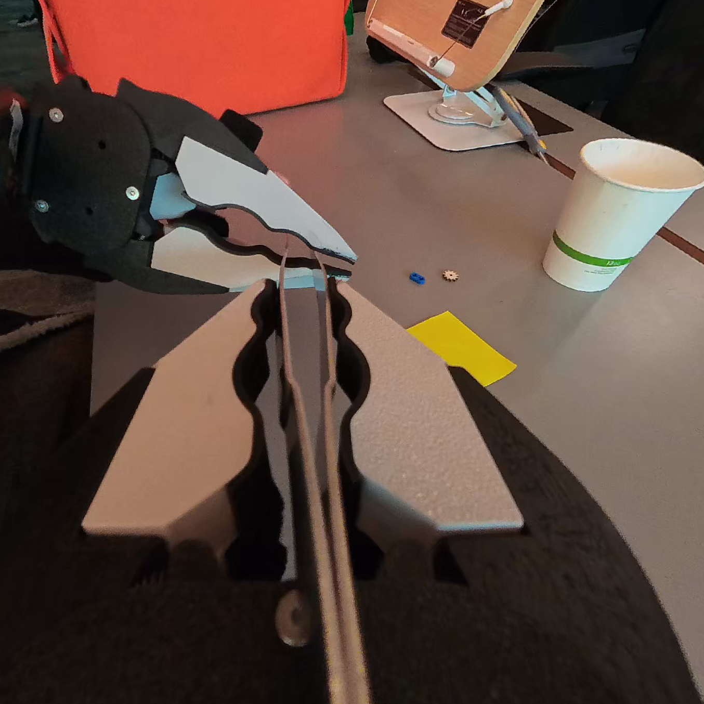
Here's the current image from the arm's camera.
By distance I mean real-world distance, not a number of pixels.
The distance of pixel [210, 85] from pixel [510, 48] is about 40.4 cm.
The distance of pixel [325, 523] from pixel [601, 339] is about 37.8 cm.
The distance of pixel [150, 19] from pixel [505, 216] is about 50.7 cm.
Between pixel [58, 76] and pixel [210, 85], the more distant from the lens is pixel [210, 85].
